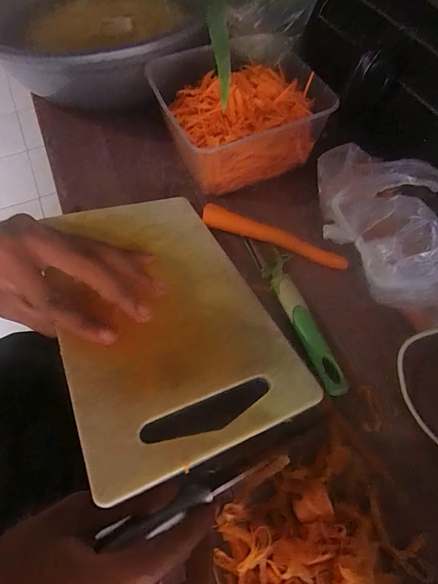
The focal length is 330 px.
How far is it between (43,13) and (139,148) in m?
0.25

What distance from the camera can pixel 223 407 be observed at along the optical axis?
22.5cm

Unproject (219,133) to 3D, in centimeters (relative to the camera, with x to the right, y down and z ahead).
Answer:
(0.1, -15.8, 32.9)

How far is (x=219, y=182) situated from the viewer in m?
0.34

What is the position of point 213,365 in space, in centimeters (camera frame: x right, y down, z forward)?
(-0.4, 4.8, 21.7)

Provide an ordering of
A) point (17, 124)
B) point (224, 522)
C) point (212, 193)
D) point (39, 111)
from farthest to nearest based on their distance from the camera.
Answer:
point (17, 124) > point (39, 111) > point (212, 193) > point (224, 522)

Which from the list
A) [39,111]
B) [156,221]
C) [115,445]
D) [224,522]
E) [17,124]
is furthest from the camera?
[17,124]

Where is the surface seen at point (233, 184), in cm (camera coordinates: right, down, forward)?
(1.6, -11.4, 35.0)

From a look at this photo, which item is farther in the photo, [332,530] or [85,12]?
[85,12]

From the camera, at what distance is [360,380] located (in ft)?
0.87

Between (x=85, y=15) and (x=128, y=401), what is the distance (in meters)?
0.52

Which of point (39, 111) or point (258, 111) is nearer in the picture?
point (258, 111)

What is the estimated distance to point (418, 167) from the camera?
0.26 m

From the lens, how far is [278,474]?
231mm

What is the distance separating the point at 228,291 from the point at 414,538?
0.21m

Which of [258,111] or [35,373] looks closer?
[258,111]

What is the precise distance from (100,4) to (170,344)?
51.0 cm

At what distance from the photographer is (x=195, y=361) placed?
217 mm

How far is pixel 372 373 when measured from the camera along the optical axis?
0.27m

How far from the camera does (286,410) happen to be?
0.21 metres

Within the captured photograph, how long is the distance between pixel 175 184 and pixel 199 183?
0.03 m

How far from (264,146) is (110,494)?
1.009ft

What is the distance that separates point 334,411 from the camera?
0.25m
